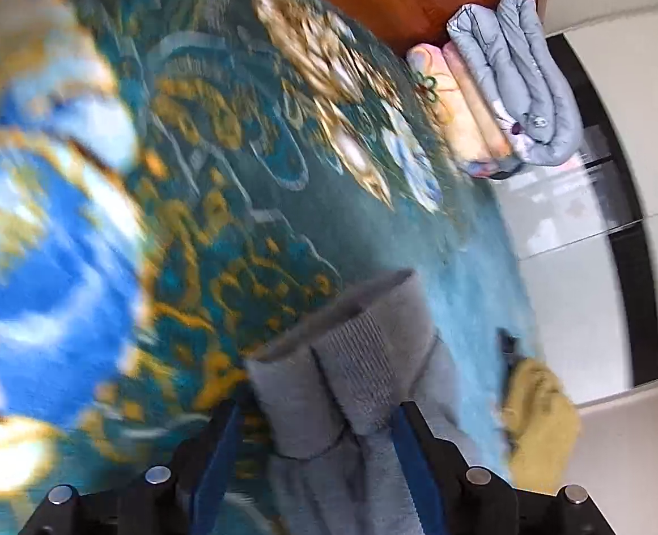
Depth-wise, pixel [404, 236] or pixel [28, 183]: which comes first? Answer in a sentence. When pixel [404, 236] and pixel [28, 183] are compared by distance to the camera, the closer is pixel [28, 183].
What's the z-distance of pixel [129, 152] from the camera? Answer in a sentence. The distance between the lens and pixel [129, 152] is 0.119 m.
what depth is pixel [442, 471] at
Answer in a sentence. The scene depth at pixel [442, 471] is 0.073 m.
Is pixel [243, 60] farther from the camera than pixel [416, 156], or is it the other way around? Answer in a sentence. Of the two, pixel [243, 60] and pixel [416, 156], the farther is pixel [416, 156].
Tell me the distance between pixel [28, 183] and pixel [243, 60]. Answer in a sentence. The actual distance between pixel [28, 183] and pixel [243, 60] is close to 0.191 m.
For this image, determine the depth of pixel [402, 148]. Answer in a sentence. The distance between the lens and pixel [402, 148] is 0.491 m.
